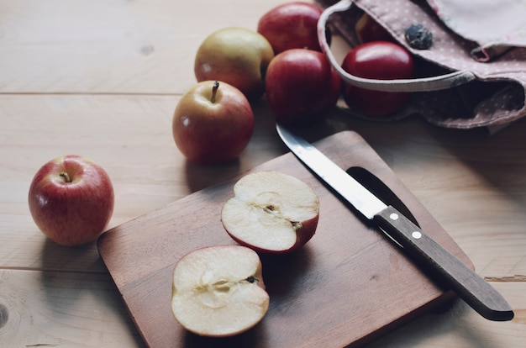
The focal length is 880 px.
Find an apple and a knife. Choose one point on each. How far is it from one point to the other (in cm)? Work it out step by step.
Apple: at (218, 291), depth ~ 60.8 cm
Knife: at (402, 231), depth ~ 66.5 cm
Offset in the image plane ~ 14.1 cm
Depth offset = 66.5 - 60.8 = 5.7 cm
Total distance = sqrt(offset in the image plane**2 + depth offset**2) = sqrt(14.1**2 + 5.7**2) = 15.2 cm
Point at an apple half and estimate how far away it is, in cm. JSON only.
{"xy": [271, 212], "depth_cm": 66.0}
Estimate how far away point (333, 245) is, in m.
0.681
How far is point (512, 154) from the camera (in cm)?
78.2
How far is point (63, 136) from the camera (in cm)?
78.9
